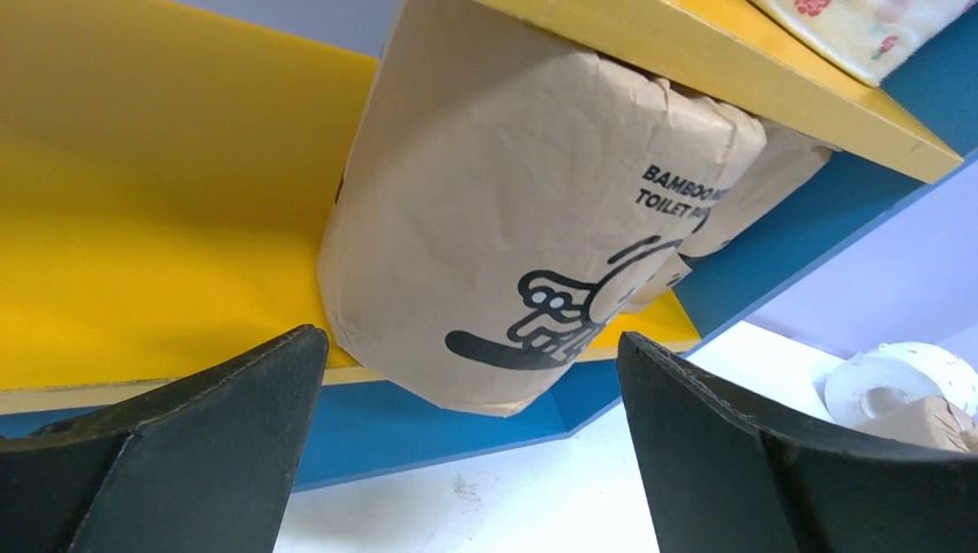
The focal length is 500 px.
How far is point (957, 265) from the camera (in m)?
0.55
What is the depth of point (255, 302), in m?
0.16
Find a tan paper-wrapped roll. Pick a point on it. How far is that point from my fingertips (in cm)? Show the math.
Where the fingertips would meet: at (468, 339), depth ≈ 14.9 cm
Tan paper-wrapped roll: at (541, 169), depth ≈ 10.6 cm
Forward = object depth - fingertip depth = 10.6 - 14.9 = -4.3 cm
Right of the fingertips ≈ 1.7 cm
Down from the fingertips ≈ -4.1 cm
Total distance = sqrt(forward^2 + right^2 + down^2) = sqrt((-4.3)^2 + 1.7^2 + (-4.1)^2) = 6.2 cm
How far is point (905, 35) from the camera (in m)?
0.16
